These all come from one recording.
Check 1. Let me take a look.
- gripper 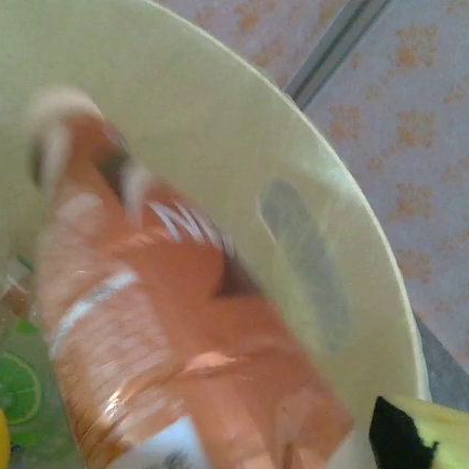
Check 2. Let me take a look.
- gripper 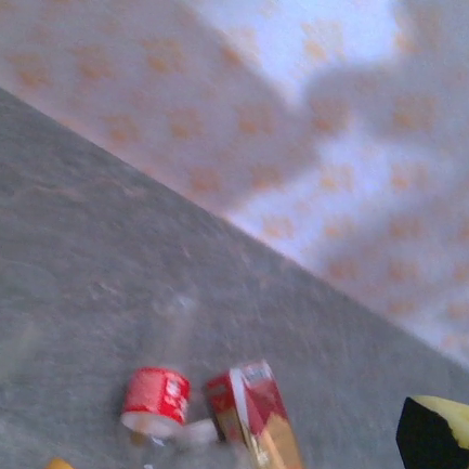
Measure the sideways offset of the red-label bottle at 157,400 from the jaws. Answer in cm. 2.8 centimetres left
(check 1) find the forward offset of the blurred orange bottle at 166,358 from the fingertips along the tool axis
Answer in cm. 1.6 centimetres
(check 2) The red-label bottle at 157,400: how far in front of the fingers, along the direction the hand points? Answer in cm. 23.4 centimetres
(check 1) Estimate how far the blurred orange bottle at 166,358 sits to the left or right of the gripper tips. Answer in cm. 0.5 centimetres left
